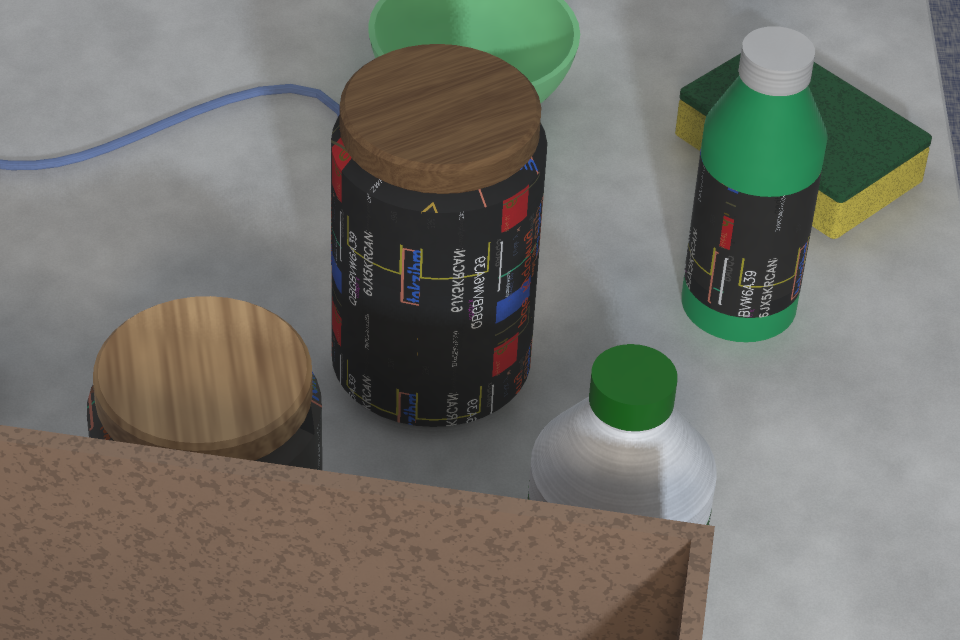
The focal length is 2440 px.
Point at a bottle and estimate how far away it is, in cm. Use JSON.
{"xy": [756, 192], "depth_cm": 102.0}
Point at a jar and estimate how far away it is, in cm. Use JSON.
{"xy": [435, 233], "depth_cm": 95.1}
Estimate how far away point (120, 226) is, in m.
1.12
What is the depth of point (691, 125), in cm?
116.7
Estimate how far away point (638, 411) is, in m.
0.84
